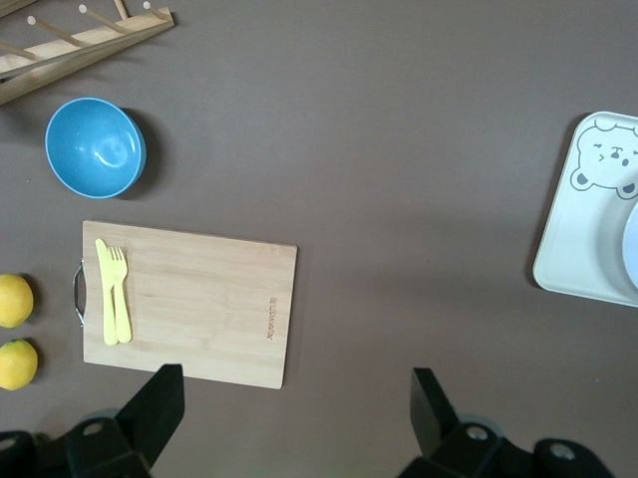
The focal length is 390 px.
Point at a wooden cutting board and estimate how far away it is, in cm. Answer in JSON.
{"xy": [209, 298], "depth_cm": 60.3}
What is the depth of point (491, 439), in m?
0.102
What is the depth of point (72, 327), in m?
0.633
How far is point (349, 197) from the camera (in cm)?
57.9
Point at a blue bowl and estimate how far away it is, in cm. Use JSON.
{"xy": [96, 148], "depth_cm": 56.1}
